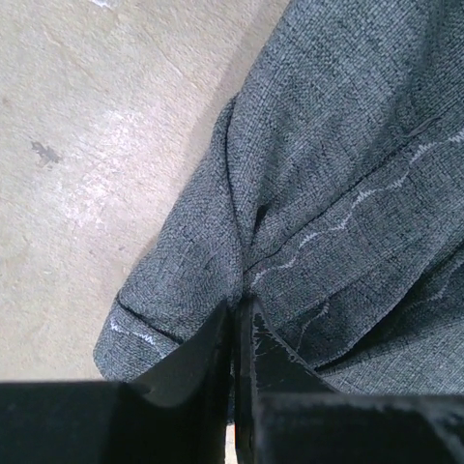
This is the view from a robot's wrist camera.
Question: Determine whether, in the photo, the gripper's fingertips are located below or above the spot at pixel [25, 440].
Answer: above

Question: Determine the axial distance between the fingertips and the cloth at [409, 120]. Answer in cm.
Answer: approx. 2.9 cm

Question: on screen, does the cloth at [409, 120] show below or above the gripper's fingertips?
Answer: above

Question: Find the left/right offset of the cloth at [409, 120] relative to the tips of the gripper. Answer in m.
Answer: 0.052 m right

